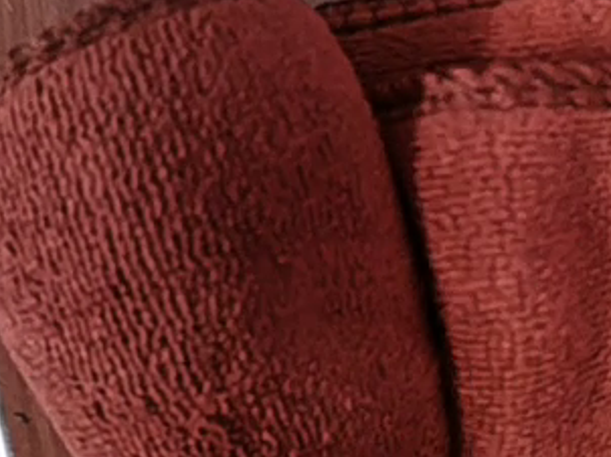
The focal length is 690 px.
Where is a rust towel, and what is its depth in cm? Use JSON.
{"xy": [181, 211], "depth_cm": 6.9}
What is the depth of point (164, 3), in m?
0.069
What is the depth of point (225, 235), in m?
0.070
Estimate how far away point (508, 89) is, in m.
0.078
